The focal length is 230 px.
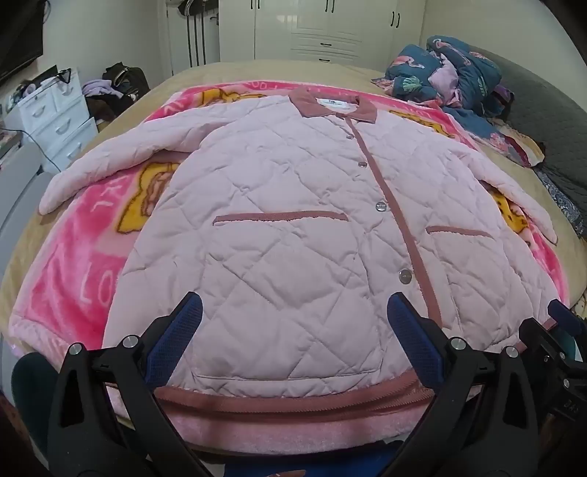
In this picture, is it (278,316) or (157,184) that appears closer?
(278,316)

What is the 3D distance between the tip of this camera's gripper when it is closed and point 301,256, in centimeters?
7.0

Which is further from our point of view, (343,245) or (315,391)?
(343,245)

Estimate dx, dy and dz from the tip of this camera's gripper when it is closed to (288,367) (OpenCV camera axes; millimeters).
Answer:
(-4, 62, 13)

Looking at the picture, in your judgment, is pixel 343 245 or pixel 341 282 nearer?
pixel 341 282

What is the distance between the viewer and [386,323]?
6.71 inches

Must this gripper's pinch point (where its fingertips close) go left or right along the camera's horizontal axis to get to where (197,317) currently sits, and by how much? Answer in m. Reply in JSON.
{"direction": "left", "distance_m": 0.049}

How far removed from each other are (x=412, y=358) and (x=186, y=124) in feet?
1.529

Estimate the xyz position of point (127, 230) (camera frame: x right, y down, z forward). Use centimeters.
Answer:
(-22.5, -0.4, 24.6)

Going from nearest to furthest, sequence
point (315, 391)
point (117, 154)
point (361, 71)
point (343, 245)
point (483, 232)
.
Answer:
point (315, 391) < point (343, 245) < point (483, 232) < point (117, 154) < point (361, 71)

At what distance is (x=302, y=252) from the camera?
202mm

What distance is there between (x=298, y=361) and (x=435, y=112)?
3.271 ft

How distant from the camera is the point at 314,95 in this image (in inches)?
21.95

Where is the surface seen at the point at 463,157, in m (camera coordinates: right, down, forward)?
(0.379, -0.170, 0.378)

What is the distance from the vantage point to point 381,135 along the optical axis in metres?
0.420

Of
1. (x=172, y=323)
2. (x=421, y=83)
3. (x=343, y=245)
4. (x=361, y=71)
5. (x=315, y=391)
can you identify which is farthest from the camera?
(x=361, y=71)

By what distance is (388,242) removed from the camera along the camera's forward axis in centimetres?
22.3

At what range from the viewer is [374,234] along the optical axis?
22.9 centimetres

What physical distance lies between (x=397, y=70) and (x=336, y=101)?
0.650 m

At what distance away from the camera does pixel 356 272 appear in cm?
19.5

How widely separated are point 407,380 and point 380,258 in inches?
4.69

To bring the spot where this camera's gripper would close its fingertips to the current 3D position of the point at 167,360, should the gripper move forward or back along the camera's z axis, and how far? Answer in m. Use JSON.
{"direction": "back", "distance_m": 0.062}

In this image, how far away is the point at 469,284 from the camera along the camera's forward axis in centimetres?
18.3

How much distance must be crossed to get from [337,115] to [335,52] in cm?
237.2

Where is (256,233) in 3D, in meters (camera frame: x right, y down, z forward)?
(-0.035, 0.000, 0.218)

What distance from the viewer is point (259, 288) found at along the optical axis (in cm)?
17.9

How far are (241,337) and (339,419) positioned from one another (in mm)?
106
